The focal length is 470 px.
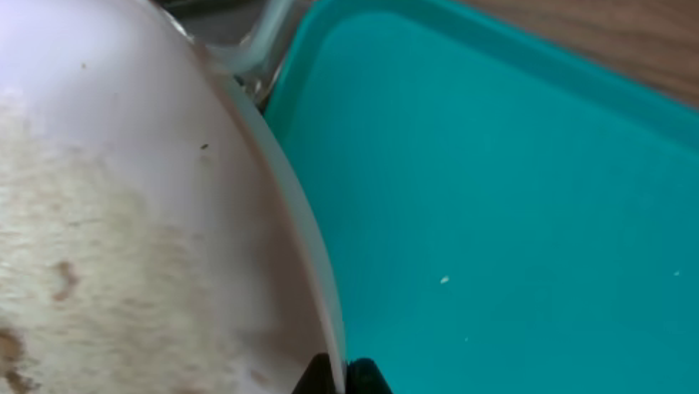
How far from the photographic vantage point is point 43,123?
11.0 centimetres

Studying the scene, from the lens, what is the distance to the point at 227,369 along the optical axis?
0.354ft

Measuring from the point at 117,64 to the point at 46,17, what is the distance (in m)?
0.020

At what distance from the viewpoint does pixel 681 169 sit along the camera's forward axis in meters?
0.284

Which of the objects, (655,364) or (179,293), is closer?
(179,293)

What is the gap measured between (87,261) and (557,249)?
0.846 feet

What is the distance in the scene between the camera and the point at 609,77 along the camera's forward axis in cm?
26.7

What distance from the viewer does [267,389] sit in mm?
106

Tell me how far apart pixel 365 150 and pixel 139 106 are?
17.7 cm

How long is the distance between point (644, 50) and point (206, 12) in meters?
0.258

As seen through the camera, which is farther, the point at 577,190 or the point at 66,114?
the point at 577,190

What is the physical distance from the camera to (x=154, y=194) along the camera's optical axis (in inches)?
4.27

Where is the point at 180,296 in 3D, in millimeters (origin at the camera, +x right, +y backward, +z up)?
(-40, -109, -24)

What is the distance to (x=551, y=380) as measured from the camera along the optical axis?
29.0cm

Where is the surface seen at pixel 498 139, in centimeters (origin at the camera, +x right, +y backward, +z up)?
(8.8, -27.6, 3.4)

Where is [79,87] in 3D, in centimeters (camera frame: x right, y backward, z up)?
(-6.3, -10.8, 2.5)

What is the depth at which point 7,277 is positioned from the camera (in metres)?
0.113

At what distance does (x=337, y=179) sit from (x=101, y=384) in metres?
0.180

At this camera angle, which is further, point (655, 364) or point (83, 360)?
point (655, 364)

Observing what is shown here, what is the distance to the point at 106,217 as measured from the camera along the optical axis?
0.110 m

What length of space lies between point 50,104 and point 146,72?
1.05 inches
